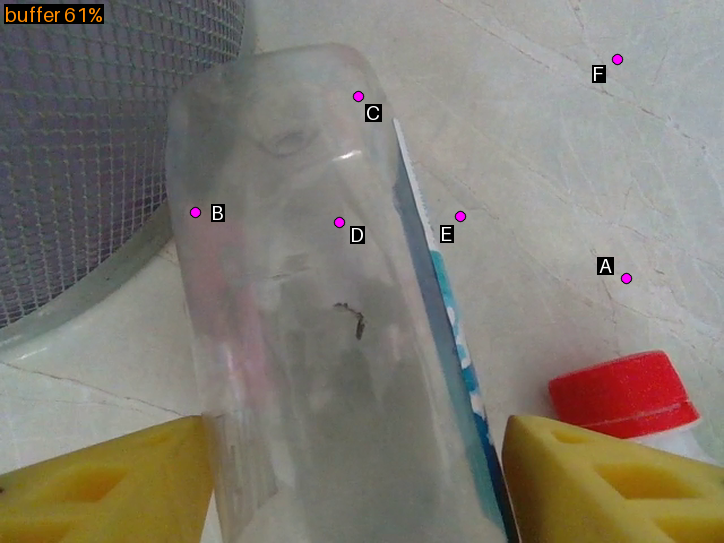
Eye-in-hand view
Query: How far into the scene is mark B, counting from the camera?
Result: 0.128 metres
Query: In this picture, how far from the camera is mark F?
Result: 0.152 metres
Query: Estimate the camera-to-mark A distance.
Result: 0.135 metres
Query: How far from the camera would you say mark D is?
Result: 0.125 metres
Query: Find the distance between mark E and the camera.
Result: 0.139 metres
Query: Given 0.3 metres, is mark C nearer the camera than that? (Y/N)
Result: Y
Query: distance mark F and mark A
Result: 0.078 metres
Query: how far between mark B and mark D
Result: 0.042 metres
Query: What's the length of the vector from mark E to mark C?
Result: 0.050 metres
